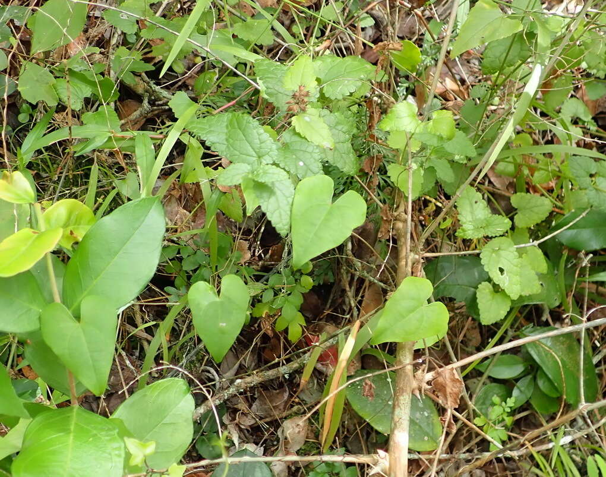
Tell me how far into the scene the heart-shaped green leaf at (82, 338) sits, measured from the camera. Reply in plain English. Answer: The heart-shaped green leaf at (82, 338) sits 59.2 centimeters from the camera.
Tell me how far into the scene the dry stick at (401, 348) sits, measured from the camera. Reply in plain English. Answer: The dry stick at (401, 348) sits 83.7 centimeters from the camera.
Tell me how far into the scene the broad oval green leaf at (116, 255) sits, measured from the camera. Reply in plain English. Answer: The broad oval green leaf at (116, 255) sits 63.1 centimeters from the camera.
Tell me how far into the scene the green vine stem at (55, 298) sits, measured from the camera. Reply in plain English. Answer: The green vine stem at (55, 298) sits 61.8 centimeters from the camera.
